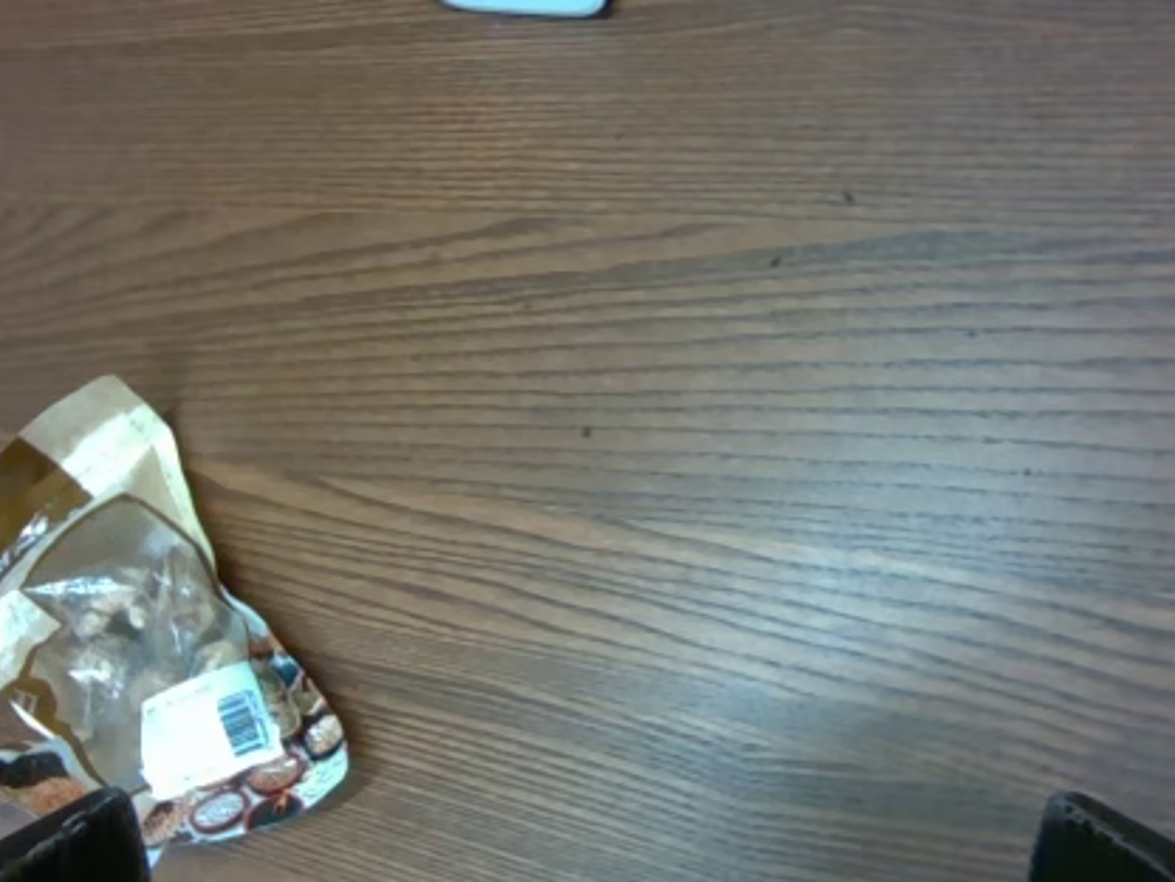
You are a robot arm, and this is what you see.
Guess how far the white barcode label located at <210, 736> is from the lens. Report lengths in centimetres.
35.0
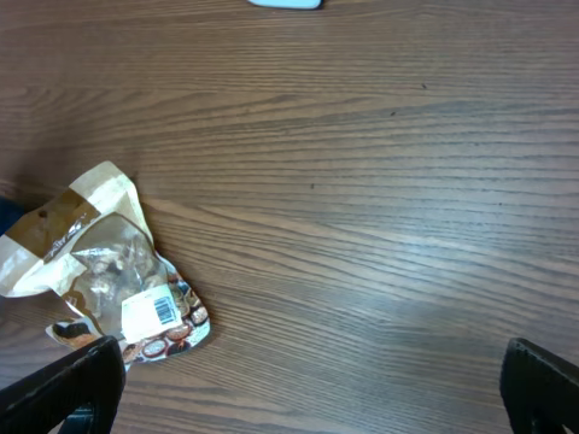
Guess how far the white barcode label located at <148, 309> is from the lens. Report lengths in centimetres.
35.0
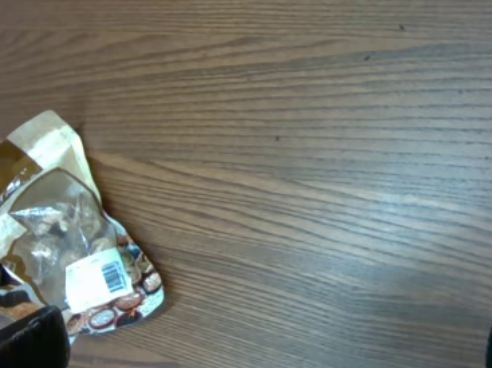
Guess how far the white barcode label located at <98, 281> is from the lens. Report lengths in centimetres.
34.9
